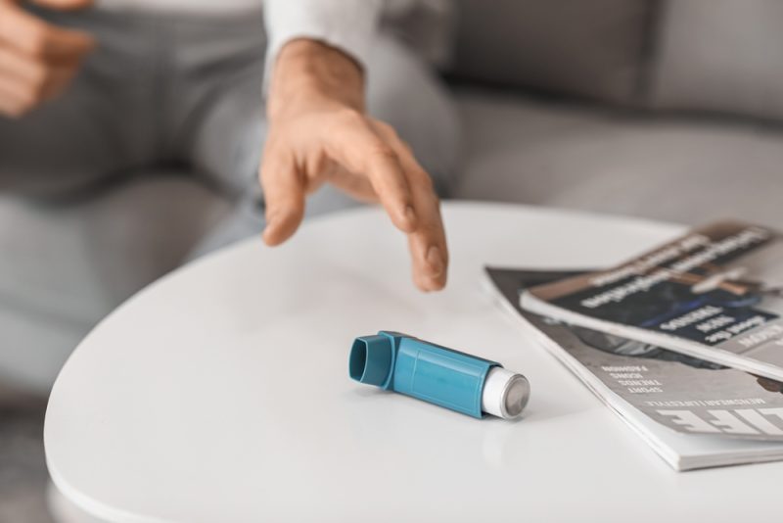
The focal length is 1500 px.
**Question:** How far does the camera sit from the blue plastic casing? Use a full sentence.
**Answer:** The distance from the camera to the blue plastic casing is 0.734 m.

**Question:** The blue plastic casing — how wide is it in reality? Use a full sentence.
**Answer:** Side to side, the width of the blue plastic casing is about 0.027 m.

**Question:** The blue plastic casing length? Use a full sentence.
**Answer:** In the real world, the longest dimension of the blue plastic casing is about 0.067 m.

